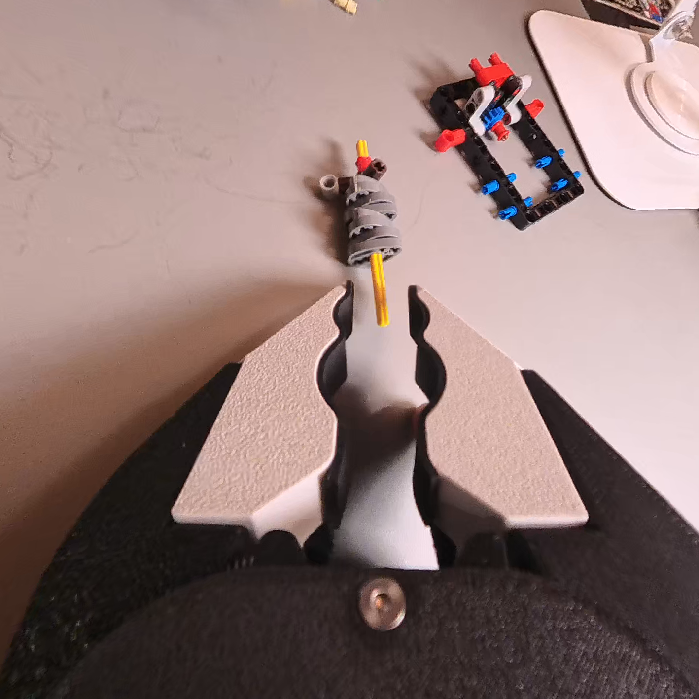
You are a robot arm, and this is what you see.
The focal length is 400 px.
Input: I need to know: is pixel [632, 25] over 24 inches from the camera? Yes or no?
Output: No.
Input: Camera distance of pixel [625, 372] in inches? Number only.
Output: 7.5
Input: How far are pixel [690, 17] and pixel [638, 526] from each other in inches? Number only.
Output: 16.3
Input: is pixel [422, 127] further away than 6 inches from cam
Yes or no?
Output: Yes.
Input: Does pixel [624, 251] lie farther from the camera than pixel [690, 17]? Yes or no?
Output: No.
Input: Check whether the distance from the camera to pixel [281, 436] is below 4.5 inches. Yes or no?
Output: Yes.
